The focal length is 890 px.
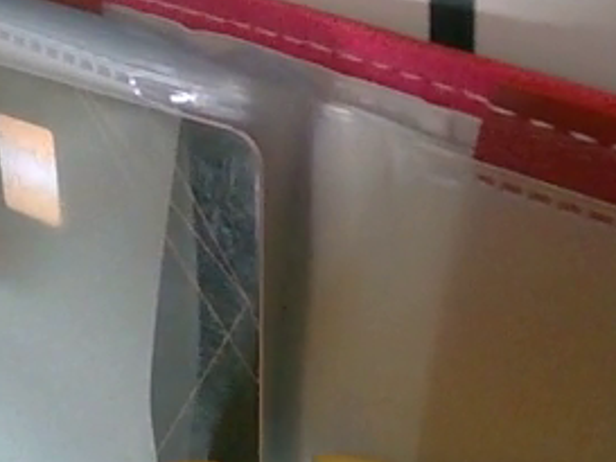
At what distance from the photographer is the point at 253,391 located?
0.287 feet

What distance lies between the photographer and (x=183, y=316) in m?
0.09

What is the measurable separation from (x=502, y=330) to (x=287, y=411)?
2.6cm

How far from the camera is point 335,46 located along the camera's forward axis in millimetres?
72

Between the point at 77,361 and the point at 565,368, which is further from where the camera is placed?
the point at 77,361

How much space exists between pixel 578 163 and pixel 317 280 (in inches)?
1.02

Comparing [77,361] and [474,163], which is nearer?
[474,163]

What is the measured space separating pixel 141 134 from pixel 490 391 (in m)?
0.04

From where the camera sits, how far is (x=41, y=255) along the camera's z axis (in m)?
0.10

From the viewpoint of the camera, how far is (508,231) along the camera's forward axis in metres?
0.07

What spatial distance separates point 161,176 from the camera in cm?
8.3

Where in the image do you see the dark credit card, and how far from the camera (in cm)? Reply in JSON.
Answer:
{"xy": [71, 258], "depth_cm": 9.5}

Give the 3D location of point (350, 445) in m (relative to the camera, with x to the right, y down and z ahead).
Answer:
(0.004, 0.020, 0.087)

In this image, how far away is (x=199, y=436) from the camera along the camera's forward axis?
9.5 cm

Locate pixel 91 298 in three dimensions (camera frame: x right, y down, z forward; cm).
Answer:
(-2.3, 0.7, 9.6)

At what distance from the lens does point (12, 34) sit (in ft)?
0.29

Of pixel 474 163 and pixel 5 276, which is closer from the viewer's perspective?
pixel 474 163

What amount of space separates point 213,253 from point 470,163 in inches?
1.06
